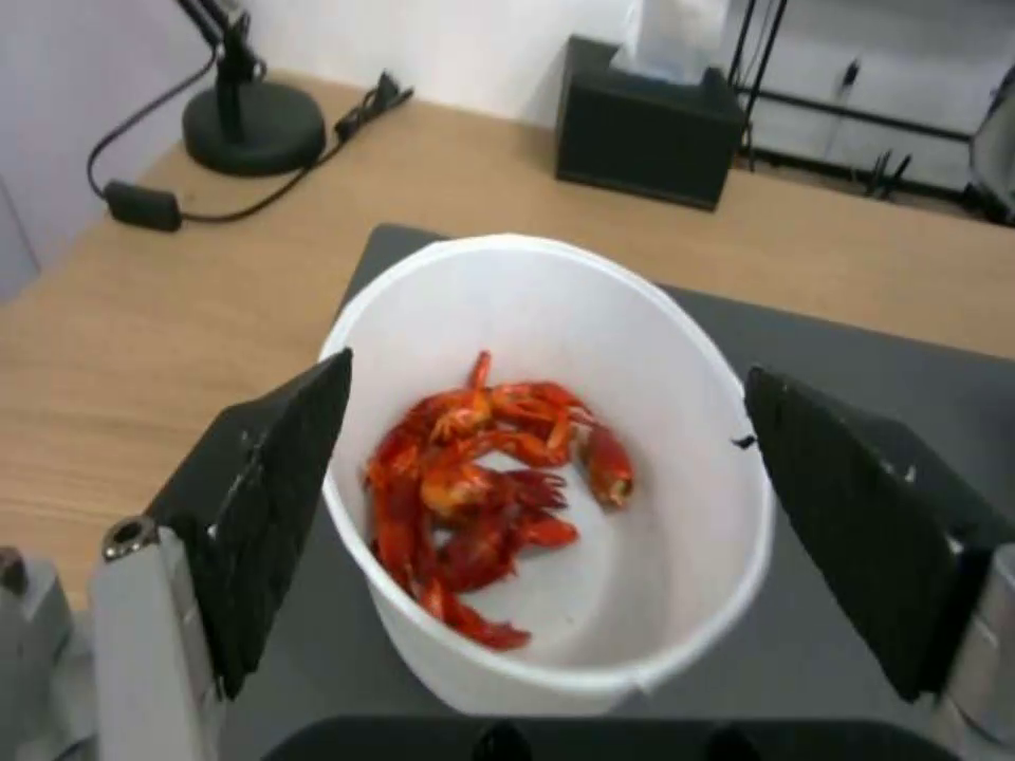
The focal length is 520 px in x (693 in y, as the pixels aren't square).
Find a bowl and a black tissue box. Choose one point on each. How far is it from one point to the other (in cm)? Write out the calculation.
Bowl: pixel (625, 606), depth ≈ 29.6 cm
Black tissue box: pixel (643, 135), depth ≈ 59.6 cm
Difference across the image ≈ 32.4 cm
Depth difference = 59.6 - 29.6 = 30.0 cm
Straight-line distance = √(difference across the image² + depth difference²) = √(32.4² + 30.0²) = 44.2 cm
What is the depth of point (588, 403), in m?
0.366
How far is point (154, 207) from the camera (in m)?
0.458
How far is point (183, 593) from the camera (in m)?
0.071
